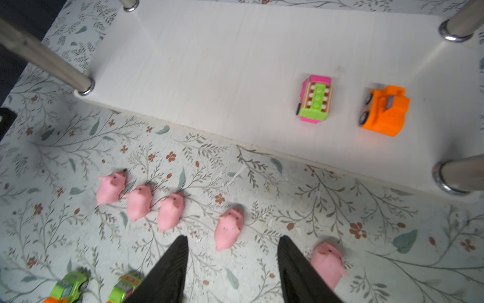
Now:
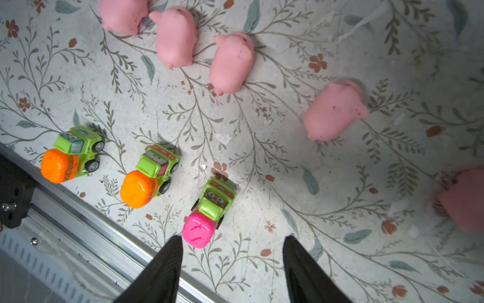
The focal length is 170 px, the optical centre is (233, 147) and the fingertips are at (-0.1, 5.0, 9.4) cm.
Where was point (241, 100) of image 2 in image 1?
[180, 229]
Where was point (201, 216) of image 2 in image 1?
out of view
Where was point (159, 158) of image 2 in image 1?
[126, 286]
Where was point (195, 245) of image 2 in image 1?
out of view
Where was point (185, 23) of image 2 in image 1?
[143, 195]
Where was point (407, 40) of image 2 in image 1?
[259, 179]
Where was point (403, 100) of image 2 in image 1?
[268, 211]
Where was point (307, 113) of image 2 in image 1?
[216, 232]
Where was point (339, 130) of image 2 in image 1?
[232, 241]
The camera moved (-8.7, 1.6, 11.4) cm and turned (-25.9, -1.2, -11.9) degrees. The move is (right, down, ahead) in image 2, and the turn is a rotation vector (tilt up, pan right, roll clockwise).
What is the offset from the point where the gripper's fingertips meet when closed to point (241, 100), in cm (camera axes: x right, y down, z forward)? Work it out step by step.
In image 1: (180, 229)
Lens distortion: small
Without the rotation = (180, 229) rotated by (25.9, 1.2, 11.9) degrees = (182, 136)
Disparity in x = 182 - 241 = -59 px
Pixels from centre = 182 - 233 = -51 px
Depth = (focal length * move right - pixels from centre * move ahead) / disparity = (170 * (-8.7) - (-51) * 11.4) / (-59) = (-1479 - (-581.4)) / (-59) = -897.6 / (-59) = 15.2 cm
Right of the camera: about 0.7 cm
Down from the camera: about -4.0 cm
Offset = (right, down, depth) - fingertips = (0.7, -4.0, 15.2) - (-0.1, 5.0, 9.4) = (0.8, -9.0, 5.8) cm
Between the fingers? no
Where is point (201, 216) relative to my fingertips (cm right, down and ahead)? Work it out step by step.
In image 1: out of view, so can't triangulate
Depth: about 14.1 cm
Right of the camera: about -2.6 cm
Down from the camera: about 5.3 cm
Offset = (right, down, depth) - fingertips = (-2.6, 5.3, 14.1) - (-0.1, 5.0, 9.4) = (-2.5, 0.3, 4.7) cm
Between the fingers? no
